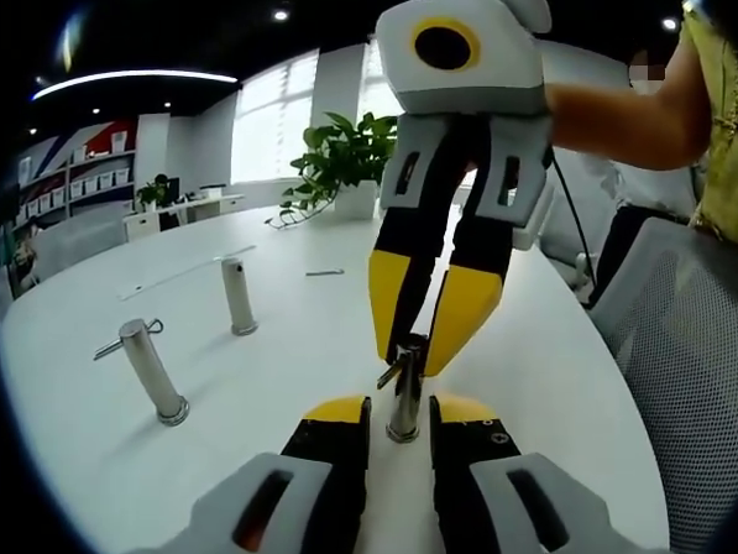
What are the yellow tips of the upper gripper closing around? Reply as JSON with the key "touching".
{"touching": "top of an upright metal pin"}

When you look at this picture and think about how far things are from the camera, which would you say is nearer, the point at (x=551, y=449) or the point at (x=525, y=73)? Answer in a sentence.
The point at (x=525, y=73) is closer to the camera.

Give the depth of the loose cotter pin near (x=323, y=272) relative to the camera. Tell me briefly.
Maybe 35.8 centimetres.

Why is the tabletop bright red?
It isn't red; the tabletop is white.

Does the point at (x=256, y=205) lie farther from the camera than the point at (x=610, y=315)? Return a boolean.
True

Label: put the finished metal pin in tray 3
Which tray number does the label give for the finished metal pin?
Tray 3

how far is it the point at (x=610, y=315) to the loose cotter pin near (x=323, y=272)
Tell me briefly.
Looks like 37.7 centimetres.

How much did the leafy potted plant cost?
The photo can't show what the plant cost.

